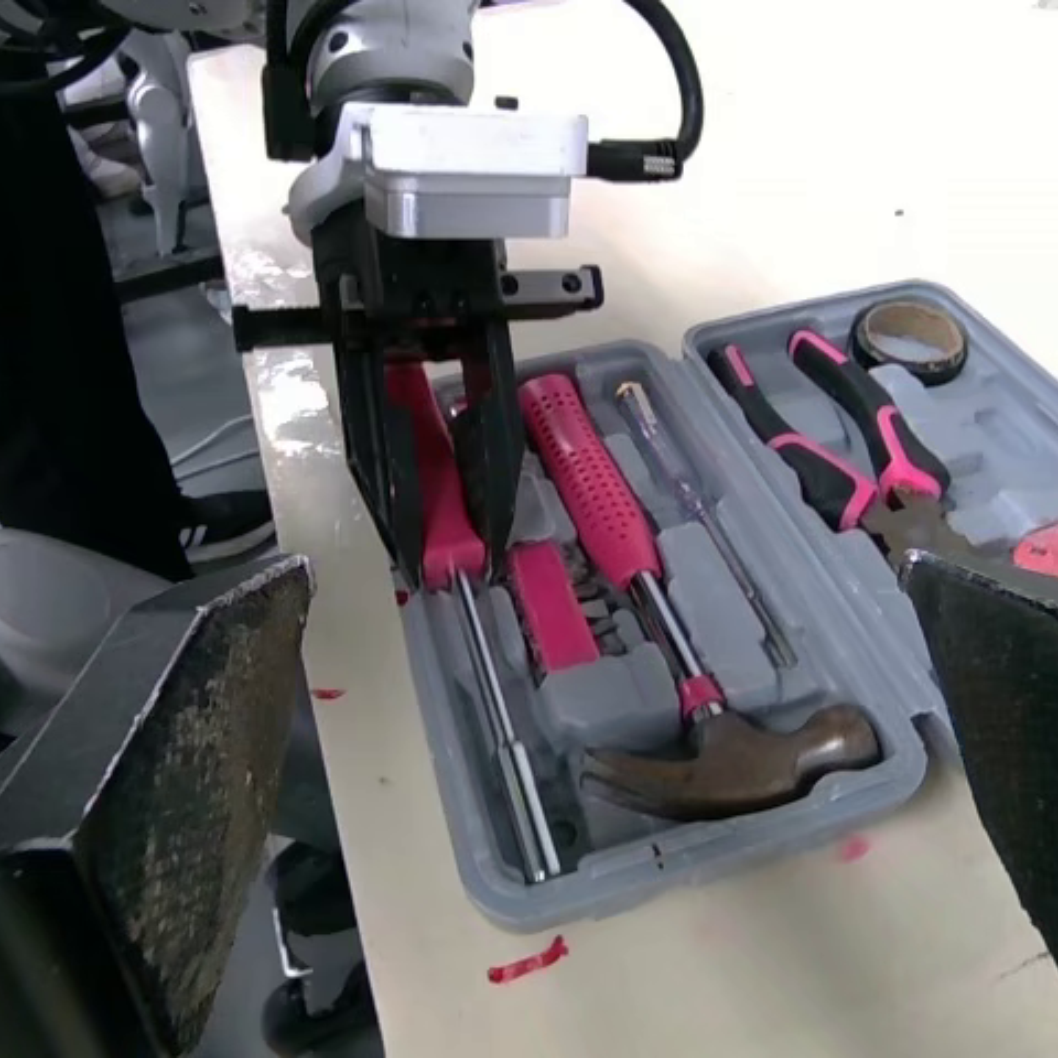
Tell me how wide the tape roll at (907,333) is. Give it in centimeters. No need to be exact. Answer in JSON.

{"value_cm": 4}

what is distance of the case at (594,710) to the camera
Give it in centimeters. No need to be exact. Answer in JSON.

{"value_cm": 23}

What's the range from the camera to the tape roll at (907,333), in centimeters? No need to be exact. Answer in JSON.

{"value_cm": 34}

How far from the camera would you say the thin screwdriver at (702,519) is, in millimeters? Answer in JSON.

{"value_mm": 281}

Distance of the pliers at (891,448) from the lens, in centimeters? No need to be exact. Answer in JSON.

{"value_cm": 29}

